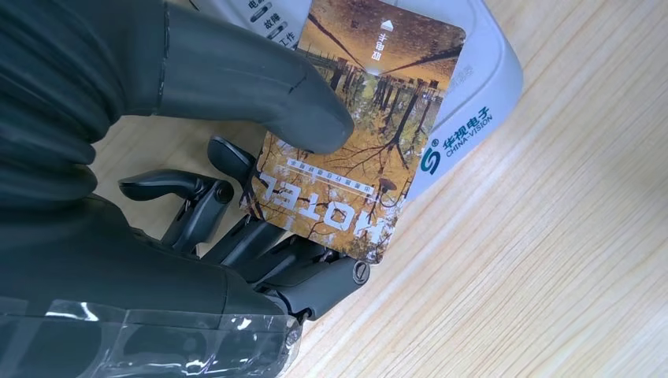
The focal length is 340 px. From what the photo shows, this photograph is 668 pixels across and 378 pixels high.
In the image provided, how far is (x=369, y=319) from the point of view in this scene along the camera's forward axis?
0.166 metres

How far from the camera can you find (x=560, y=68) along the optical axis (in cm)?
15.9

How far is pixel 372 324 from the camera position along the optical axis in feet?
0.546

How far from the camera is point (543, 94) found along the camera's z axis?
16.0 centimetres

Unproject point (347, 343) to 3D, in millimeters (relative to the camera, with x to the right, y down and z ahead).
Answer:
(7, 74, 167)

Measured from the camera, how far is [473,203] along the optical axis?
6.44 inches

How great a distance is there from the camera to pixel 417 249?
0.163 metres

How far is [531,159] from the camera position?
162 millimetres

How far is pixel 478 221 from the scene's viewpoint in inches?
6.43

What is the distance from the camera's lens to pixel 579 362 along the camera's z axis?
178 millimetres

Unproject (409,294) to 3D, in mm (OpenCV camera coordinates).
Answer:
(37, 49, 165)
